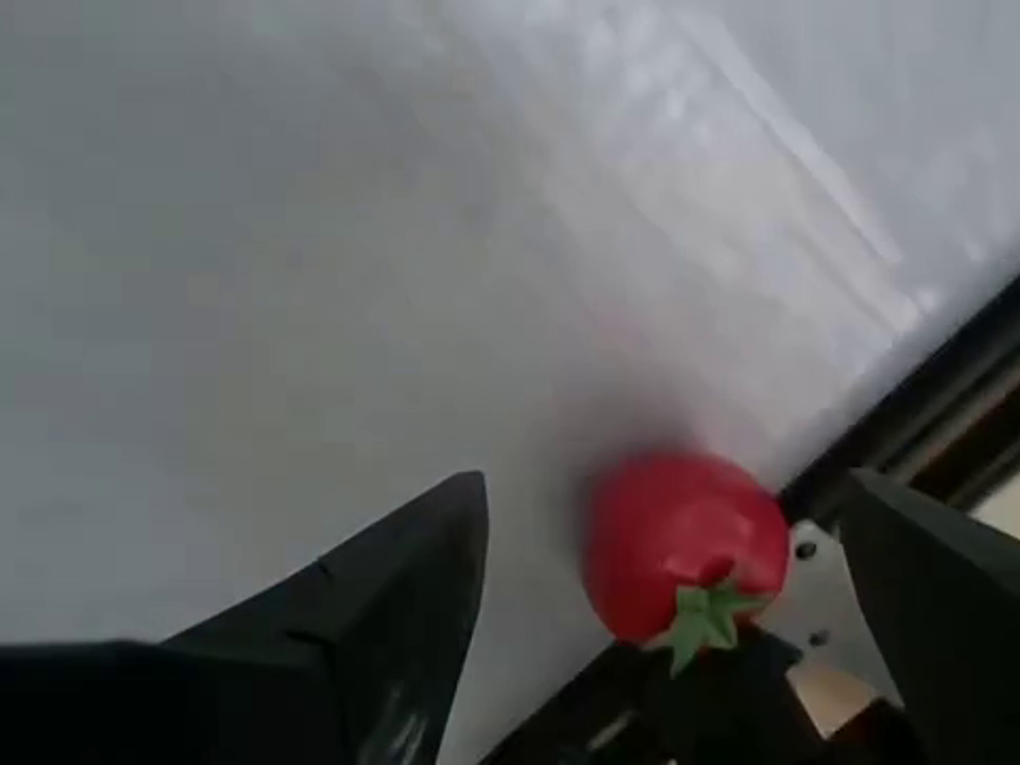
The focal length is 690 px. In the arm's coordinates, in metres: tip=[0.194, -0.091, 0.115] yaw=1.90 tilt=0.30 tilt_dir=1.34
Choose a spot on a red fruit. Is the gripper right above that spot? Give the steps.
Red fruit: pixel (685, 523)
Going straight down, the gripper lands at: (538, 259)
Offset right in the image ≈ 0.032 m
Offset up in the image ≈ -0.067 m
Image right, in the arm's axes = (cos(yaw), sin(yaw)) = (cos(1.90), sin(1.90)) = (-0.323, 0.946)
Image up, in the arm's axes = (-sin(yaw), cos(yaw)) = (-0.946, -0.323)
Move = offset right · image right + offset up · image up = 0.032 · (-0.323, 0.946) + (-0.067) · (-0.946, -0.323) = (0.053, 0.052) m
Goal = tip + move = (0.194, -0.091) + (0.053, 0.052) = (0.247, -0.039) m
Distance to move = √(0.053² + 0.052²) = 0.074 m
Lined up (within 0.02 m)? 0.074 ≥ 0.02, so no
